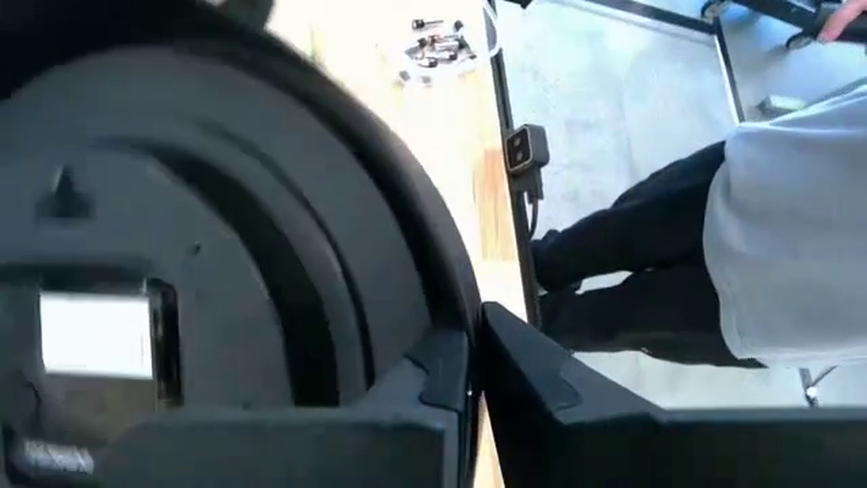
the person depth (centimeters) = 63.5
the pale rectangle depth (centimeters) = 11.3
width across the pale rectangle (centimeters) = 2.1
